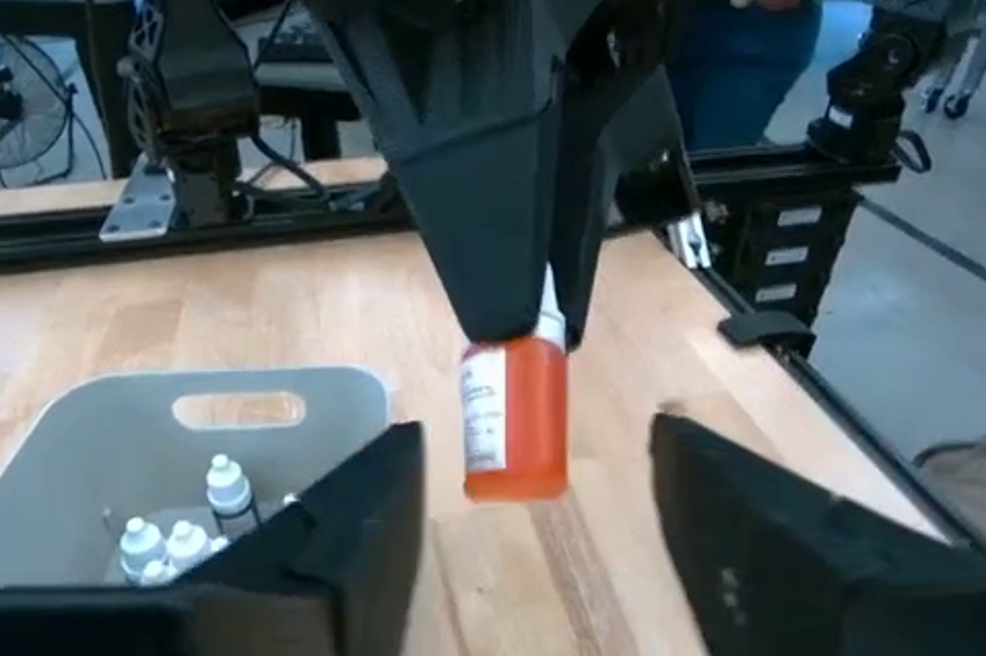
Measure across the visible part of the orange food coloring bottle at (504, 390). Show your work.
True size ~ 1.6 cm
Opposite edges: (463, 390), (566, 390)
Size in pixels = 566 - 463 = 103 px
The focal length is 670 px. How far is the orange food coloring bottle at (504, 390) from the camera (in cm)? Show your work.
Distance = focal length * true size / size in pixels = 670 * 1.6 / 103 = 10.4 cm
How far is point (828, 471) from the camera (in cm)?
34.1
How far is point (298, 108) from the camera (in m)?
0.78
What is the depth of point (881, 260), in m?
2.16
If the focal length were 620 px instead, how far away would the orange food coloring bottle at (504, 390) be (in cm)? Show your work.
Distance = focal length * true size / size in pixels = 620 * 1.6 / 103 = 9.6 cm
